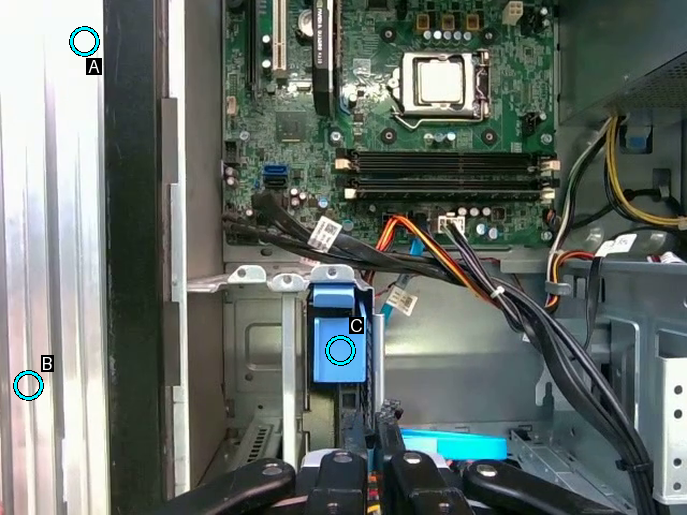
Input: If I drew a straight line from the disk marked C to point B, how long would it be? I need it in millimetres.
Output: 291 millimetres
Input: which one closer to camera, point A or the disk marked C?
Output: the disk marked C
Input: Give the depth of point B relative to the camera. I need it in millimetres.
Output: 323 millimetres
